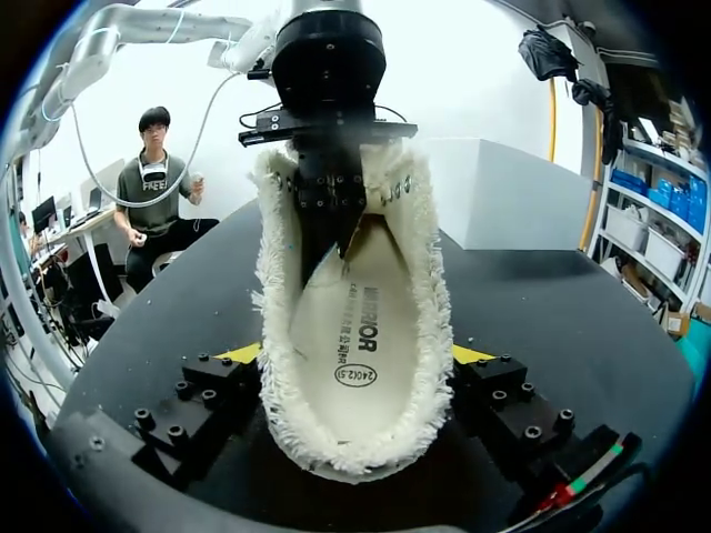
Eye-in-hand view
Is the surface at 501,139 nearer the camera than the surface at 278,126 is? Answer yes or no.

No.

Is the surface at 239,322 nearer the camera than the surface at 269,299 is? Answer yes or no.

No.

Is the surface at 316,321 nearer the camera than the surface at 460,106 is? Answer yes or no.

Yes.

I want to know how far the surface at 540,376 is from the camera. Answer in cm.

10.4 cm.

How far is the surface at 278,126 away from the surface at 501,139, in cm?

170.9 cm.

Tell me how far it is between the surface at 239,322 and the surface at 316,321. Answer in cm.

7.5 cm.

Give me the direct distance from the surface at 269,299 to the surface at 540,376. Answer in cm.

16.6 cm.

